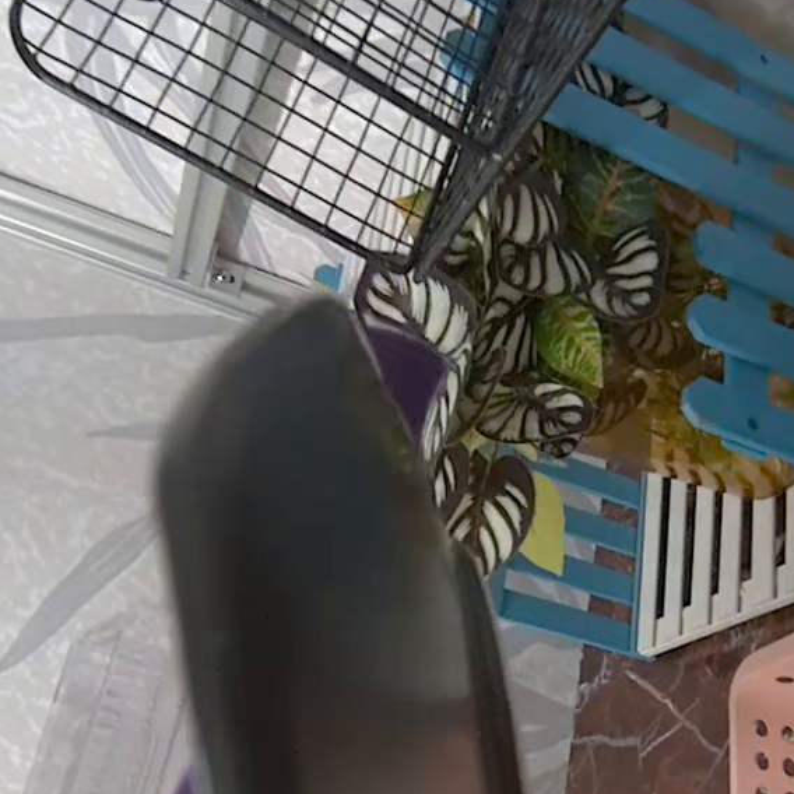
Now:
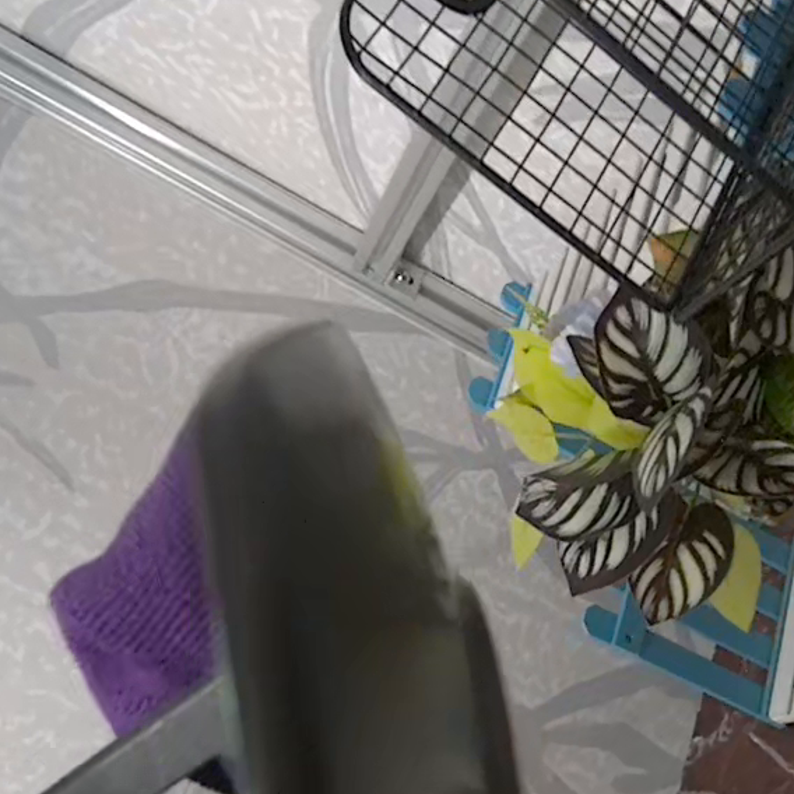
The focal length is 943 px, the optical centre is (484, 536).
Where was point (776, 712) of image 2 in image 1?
[644, 646]
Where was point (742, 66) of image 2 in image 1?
[461, 14]
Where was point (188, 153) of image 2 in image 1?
out of view
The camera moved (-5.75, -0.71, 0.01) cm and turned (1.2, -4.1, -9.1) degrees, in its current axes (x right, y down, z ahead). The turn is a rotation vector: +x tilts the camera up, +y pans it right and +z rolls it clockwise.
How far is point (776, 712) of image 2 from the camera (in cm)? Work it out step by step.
Match in image 1: (644, 646)
Lens distortion: small, but non-square pixels can throw off triangulation
Depth ≈ 65.9 cm
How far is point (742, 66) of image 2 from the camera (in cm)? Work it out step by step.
Match in image 1: (461, 14)
Lens distortion: small, but non-square pixels can throw off triangulation
Depth ≈ 40.4 cm
